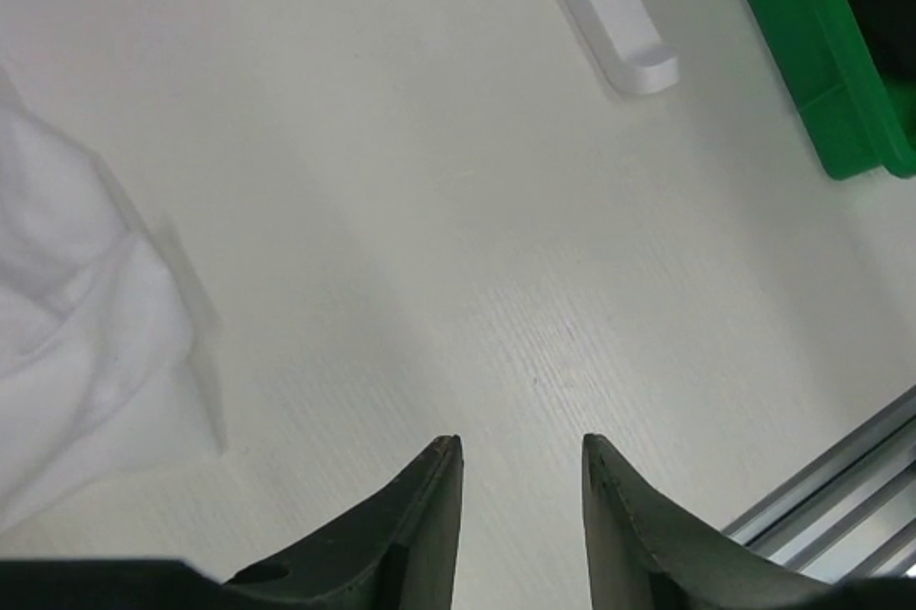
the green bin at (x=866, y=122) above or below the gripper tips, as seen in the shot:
above
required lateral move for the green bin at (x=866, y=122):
right
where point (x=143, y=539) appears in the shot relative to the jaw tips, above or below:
below
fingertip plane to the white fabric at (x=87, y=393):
7 centimeters
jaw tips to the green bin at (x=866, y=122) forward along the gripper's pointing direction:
24 centimeters
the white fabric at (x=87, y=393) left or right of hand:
left
